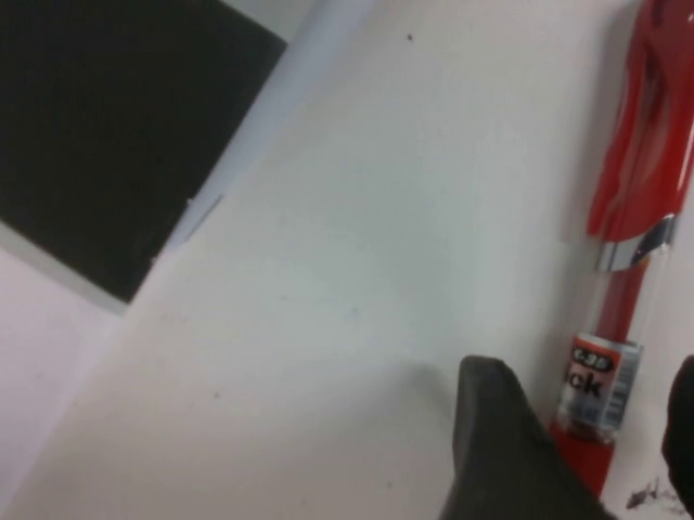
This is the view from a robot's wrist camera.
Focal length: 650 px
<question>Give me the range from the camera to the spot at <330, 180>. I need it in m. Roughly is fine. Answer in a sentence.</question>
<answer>From where the picture was taken, the spot at <330, 180> is about 0.13 meters away.</answer>
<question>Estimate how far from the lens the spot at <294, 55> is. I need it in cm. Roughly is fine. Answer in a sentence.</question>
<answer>From the viewpoint of this photo, the spot at <294, 55> is 13 centimeters away.</answer>
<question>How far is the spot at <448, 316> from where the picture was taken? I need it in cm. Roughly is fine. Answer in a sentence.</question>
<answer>The camera is separated from the spot at <448, 316> by 13 centimeters.</answer>
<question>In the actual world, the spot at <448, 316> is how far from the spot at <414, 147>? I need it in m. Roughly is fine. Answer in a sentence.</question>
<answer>Going straight from the spot at <448, 316> to the spot at <414, 147> covers 0.03 meters.</answer>
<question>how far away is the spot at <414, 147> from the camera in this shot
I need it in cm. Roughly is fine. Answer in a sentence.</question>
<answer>The spot at <414, 147> sits 13 centimeters from the camera.</answer>
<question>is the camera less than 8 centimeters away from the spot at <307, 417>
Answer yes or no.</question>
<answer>No</answer>
